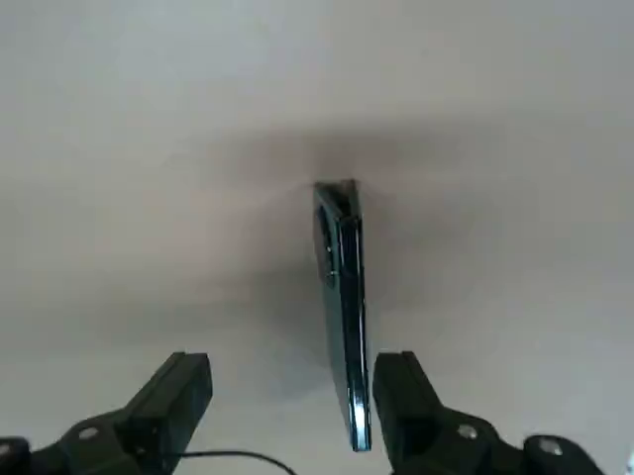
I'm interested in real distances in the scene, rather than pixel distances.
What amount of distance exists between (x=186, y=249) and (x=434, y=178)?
0.549 ft

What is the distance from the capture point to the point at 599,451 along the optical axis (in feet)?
1.168

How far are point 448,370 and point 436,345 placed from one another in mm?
29

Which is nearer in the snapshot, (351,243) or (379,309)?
(351,243)

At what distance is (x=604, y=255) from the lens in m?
0.271

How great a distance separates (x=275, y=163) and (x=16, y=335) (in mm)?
228

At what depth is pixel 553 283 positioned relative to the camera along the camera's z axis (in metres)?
0.278

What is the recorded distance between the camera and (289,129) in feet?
0.742

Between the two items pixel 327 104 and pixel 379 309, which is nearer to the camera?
pixel 327 104

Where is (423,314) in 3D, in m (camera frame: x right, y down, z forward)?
(0.077, 0.054, 0.284)

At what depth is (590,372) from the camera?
0.316 meters

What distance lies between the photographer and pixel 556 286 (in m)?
0.280

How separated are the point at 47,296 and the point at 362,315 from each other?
221 mm

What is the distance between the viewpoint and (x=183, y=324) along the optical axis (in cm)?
27.7

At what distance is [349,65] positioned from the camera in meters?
0.214

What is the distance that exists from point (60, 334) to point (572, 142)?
1.217ft

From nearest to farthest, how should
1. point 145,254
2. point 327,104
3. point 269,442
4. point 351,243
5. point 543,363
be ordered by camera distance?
point 351,243 → point 327,104 → point 145,254 → point 543,363 → point 269,442

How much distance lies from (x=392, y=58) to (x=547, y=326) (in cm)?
23.0

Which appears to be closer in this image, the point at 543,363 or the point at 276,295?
the point at 276,295

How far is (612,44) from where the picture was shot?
0.216 m

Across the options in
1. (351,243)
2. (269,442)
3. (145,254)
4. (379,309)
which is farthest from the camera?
(269,442)

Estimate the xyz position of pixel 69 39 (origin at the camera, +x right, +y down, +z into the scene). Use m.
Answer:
(-0.133, -0.108, 0.202)

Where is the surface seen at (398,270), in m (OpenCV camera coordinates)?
(0.055, 0.020, 0.268)
